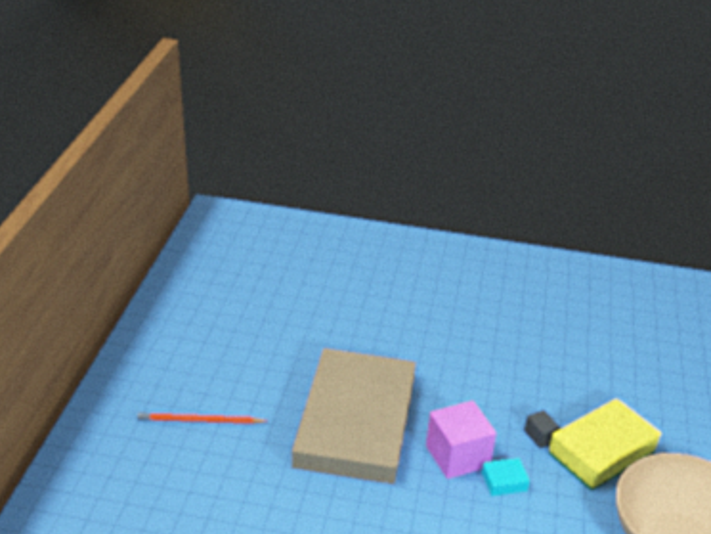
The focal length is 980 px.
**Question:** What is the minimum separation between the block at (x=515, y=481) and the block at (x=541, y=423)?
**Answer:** 1.6 inches

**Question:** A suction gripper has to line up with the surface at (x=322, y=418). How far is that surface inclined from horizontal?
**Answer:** 0 deg

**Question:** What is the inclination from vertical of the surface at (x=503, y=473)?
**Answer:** 89 deg

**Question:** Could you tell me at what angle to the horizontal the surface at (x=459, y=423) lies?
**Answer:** 0 deg

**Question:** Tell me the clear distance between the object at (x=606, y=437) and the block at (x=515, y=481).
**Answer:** 1.7 inches

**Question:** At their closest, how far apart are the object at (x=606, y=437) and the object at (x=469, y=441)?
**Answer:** 2.8 inches

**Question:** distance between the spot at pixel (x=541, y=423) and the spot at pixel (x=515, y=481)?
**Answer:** 3.4 inches

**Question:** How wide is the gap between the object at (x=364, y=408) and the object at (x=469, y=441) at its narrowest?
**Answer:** 1.0 inches

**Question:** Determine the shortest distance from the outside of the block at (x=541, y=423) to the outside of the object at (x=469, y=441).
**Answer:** 2.4 inches

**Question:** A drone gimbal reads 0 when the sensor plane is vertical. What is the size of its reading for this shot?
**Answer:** 36 deg

